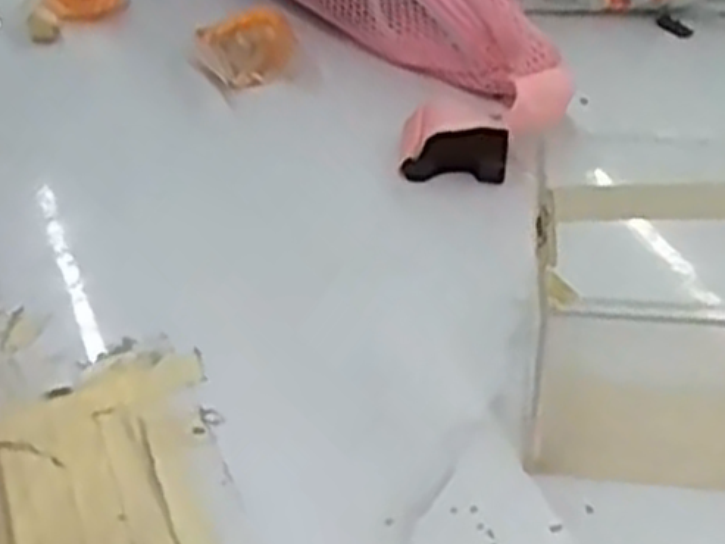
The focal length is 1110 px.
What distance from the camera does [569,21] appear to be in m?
0.558

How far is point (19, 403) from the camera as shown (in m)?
0.381

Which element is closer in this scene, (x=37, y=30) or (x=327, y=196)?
(x=327, y=196)

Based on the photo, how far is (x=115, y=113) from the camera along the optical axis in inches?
20.91

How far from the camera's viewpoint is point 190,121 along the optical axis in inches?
20.63

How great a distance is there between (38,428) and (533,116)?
0.754 ft

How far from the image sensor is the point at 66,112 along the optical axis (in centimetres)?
52.9

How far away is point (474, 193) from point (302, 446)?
0.495 feet

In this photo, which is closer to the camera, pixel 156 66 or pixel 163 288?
pixel 163 288

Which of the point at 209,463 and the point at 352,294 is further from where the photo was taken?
the point at 352,294

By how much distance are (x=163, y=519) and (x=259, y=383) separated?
6.6 centimetres

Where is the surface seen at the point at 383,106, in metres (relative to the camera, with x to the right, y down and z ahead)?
(0.009, -0.077, 0.523)

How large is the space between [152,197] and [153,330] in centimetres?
9.0

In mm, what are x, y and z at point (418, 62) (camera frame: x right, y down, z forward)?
(27, -101, 542)

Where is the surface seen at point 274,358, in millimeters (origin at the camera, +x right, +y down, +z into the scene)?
(-32, 31, 400)

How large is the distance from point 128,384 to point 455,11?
0.232 m

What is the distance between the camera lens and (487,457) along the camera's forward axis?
0.363 meters

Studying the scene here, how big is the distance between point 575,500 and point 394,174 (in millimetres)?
186

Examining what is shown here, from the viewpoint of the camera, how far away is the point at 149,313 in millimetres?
415

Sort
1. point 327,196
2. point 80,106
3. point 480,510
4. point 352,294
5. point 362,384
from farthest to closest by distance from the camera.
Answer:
point 80,106
point 327,196
point 352,294
point 362,384
point 480,510

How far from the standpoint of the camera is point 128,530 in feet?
1.106

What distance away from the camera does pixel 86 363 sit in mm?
395

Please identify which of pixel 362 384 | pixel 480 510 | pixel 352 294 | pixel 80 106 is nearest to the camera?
pixel 480 510
